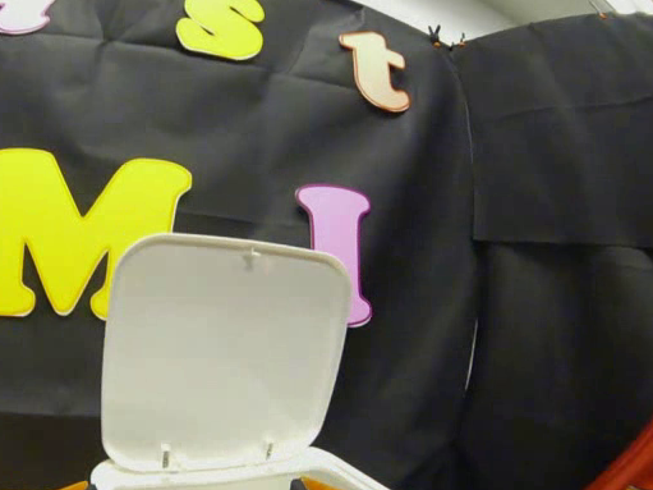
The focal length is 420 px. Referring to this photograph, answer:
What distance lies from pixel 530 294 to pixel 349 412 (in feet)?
1.896

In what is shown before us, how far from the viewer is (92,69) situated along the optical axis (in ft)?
1.963

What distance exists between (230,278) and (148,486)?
17.8cm

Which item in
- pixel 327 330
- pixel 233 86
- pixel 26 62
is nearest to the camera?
pixel 327 330

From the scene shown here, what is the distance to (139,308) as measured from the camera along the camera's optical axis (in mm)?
221

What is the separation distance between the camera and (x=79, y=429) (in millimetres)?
487

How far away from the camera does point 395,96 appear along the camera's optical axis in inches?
39.25

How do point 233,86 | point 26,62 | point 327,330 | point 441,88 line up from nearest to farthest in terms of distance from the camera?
point 327,330 → point 26,62 → point 233,86 → point 441,88

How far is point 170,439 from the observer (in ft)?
0.769

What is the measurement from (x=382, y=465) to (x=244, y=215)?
2.142 feet

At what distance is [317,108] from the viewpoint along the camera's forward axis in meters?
0.859

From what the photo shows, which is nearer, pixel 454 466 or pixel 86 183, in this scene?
pixel 86 183

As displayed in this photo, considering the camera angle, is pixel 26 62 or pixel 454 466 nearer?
pixel 26 62

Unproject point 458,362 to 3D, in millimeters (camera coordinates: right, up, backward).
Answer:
(318, -283, -879)

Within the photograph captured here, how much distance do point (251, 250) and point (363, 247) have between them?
597 mm

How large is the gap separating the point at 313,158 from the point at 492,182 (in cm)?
50.2

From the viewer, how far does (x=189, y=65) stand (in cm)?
70.9

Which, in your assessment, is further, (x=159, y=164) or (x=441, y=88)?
(x=441, y=88)

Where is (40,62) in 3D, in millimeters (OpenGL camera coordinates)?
(-460, 409, -538)

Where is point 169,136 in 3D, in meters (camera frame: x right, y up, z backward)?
(-0.259, 0.226, -0.661)

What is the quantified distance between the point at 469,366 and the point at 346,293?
71.5 centimetres

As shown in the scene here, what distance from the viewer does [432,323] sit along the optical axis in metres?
0.863

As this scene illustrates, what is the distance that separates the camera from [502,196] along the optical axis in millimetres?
1013
